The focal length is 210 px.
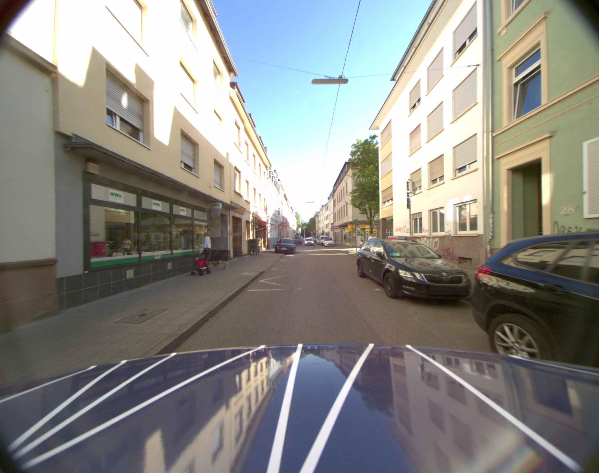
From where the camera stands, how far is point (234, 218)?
14.6 m

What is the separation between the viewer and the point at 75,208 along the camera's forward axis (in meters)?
4.41

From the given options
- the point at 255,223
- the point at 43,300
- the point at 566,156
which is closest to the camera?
the point at 43,300

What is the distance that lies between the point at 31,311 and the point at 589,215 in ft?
38.4

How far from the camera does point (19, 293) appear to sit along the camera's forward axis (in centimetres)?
347

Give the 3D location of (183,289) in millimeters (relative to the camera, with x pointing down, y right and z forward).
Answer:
(1542, -3536, 6344)

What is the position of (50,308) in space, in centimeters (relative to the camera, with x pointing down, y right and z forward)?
(128, -458, 386)

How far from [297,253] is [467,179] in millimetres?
14964

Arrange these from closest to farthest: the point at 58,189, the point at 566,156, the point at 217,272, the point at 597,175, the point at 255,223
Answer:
1. the point at 58,189
2. the point at 597,175
3. the point at 566,156
4. the point at 217,272
5. the point at 255,223

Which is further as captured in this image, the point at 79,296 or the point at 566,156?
the point at 566,156

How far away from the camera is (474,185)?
848 cm

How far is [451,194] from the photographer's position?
9872 mm

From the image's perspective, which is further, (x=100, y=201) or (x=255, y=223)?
(x=255, y=223)

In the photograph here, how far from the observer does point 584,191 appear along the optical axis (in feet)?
16.8

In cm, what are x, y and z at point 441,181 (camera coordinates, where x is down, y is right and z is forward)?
(-296, 732, 1089)

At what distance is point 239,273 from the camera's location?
372 inches

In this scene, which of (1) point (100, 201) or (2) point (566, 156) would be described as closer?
(1) point (100, 201)

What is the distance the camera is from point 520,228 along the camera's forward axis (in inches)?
282

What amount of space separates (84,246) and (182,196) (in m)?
3.93

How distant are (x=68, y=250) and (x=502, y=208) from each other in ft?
39.8

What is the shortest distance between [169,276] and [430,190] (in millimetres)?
13023

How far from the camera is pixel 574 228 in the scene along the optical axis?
210 inches

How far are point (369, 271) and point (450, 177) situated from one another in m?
7.04
